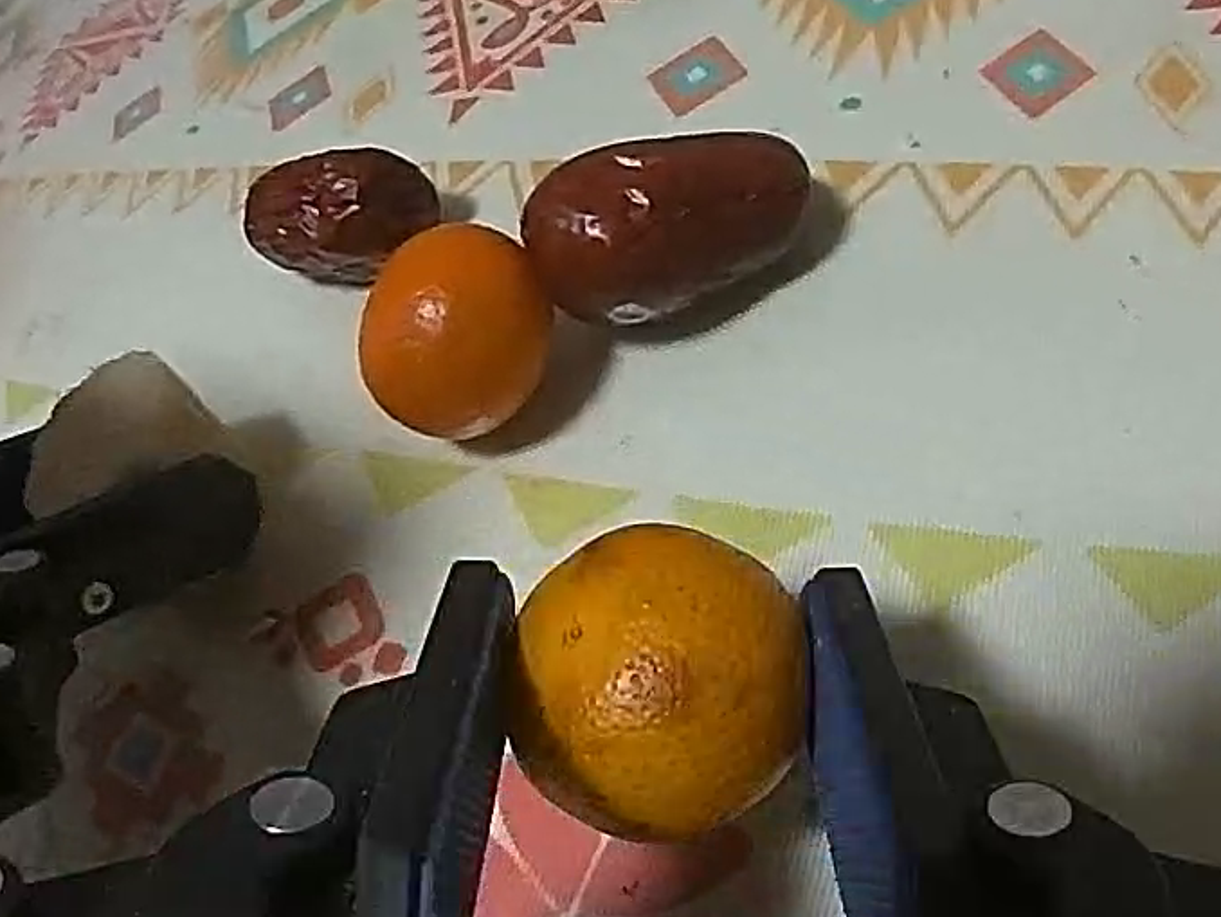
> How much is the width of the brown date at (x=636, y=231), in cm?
2.7 centimetres
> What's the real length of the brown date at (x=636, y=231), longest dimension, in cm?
4.6 centimetres
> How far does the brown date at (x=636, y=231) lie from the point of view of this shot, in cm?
16.9 centimetres
